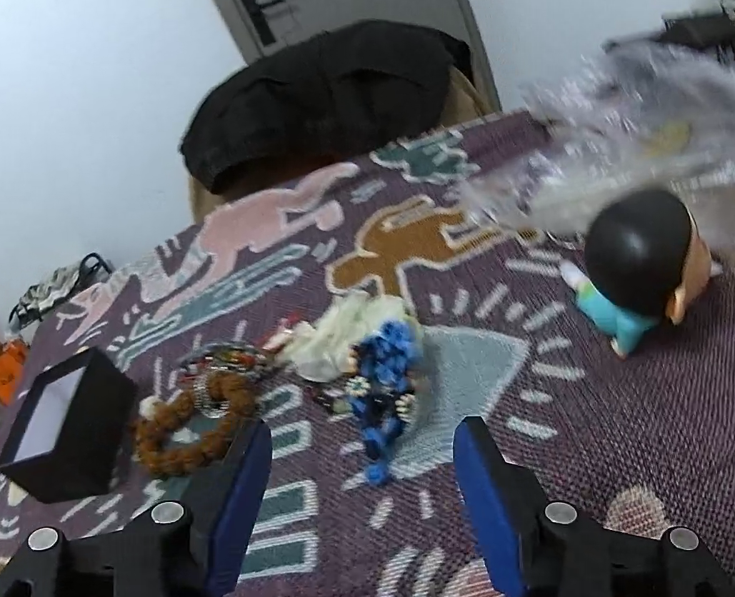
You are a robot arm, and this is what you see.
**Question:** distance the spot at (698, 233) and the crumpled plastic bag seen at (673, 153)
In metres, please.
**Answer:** About 0.088 metres.

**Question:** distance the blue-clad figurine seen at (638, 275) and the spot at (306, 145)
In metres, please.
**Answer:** About 0.601 metres.

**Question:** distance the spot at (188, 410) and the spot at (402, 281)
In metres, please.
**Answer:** About 0.187 metres.

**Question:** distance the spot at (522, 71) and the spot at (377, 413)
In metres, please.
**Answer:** About 1.461 metres.

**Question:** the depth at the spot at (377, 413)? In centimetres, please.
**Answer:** 24.1 centimetres, roughly.

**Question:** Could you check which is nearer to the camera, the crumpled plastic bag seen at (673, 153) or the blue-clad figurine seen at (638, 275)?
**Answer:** The blue-clad figurine, by the look of it.

